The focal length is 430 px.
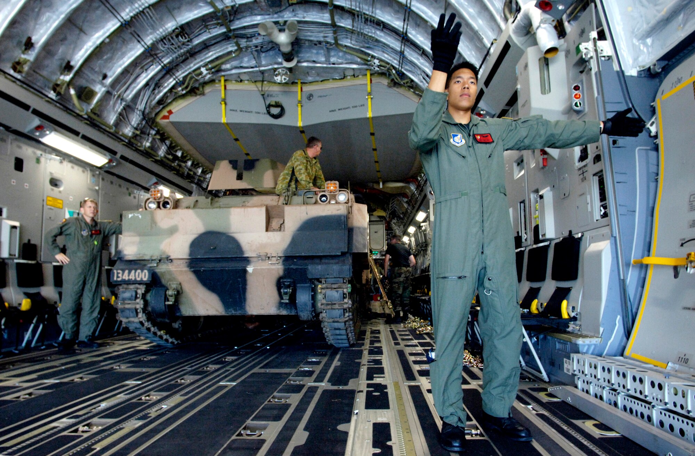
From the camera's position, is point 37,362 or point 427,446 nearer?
point 427,446

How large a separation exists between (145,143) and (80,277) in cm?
328

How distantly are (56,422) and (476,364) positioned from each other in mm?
3079

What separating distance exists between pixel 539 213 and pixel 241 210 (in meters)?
2.92

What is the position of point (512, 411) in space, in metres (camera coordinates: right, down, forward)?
(0.95, 1.05, 2.47)

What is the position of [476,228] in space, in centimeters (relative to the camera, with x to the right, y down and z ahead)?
(64, 0, 214)

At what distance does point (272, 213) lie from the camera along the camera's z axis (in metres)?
4.81

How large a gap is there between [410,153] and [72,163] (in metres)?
6.28

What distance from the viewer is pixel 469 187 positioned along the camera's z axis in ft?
7.20

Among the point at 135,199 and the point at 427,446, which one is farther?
the point at 135,199

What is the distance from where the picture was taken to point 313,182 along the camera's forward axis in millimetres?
5742

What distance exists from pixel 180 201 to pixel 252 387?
114 inches

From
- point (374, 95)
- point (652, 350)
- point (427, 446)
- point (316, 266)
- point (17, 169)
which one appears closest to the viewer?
point (427, 446)

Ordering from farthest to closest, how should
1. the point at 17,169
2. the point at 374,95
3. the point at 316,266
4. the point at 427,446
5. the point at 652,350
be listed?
the point at 374,95 > the point at 17,169 > the point at 316,266 > the point at 652,350 > the point at 427,446

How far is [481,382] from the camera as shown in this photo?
10.4 ft

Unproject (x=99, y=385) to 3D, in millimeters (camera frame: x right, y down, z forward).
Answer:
(-1918, 1216, 3332)

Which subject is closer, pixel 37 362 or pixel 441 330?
pixel 441 330

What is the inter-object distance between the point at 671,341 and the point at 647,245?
64 cm

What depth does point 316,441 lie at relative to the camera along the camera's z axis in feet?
6.80

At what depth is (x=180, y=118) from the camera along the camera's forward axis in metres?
8.04

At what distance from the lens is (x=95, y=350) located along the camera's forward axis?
5215mm

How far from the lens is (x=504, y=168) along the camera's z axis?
229 cm

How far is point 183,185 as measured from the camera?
10.4 metres
